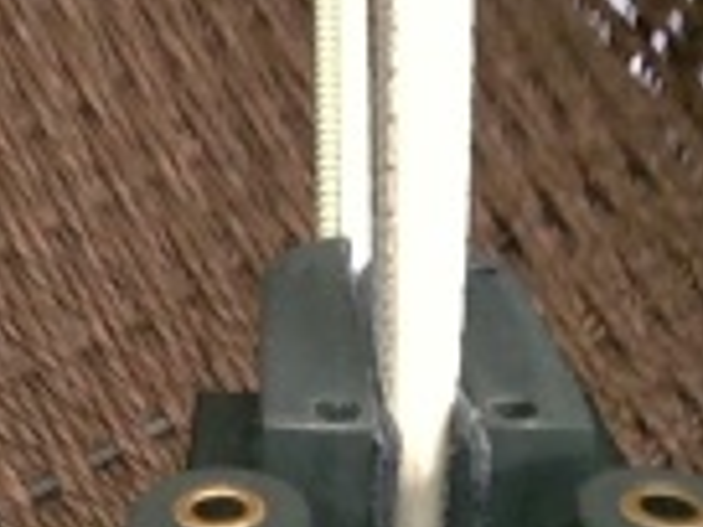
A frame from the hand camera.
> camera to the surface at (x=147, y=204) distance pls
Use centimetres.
Around 23.7 centimetres.
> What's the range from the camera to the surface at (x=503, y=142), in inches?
About 9.9 inches from the camera.
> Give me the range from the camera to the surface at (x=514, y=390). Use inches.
I'd estimate 3.4 inches.
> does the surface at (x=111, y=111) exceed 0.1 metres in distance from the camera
yes
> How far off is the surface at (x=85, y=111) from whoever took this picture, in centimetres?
Somewhere near 24.5 centimetres.
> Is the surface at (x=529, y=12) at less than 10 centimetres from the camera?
no
